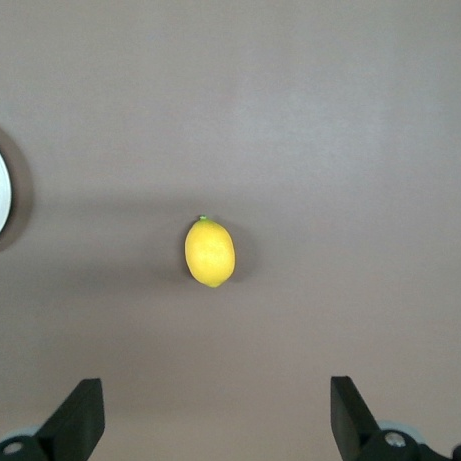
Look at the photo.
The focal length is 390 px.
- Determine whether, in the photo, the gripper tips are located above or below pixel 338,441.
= above
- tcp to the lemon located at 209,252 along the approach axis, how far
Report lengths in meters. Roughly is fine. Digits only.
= 0.32
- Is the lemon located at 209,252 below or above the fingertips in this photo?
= above
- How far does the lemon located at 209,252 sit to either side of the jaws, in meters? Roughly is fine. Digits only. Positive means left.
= +0.03
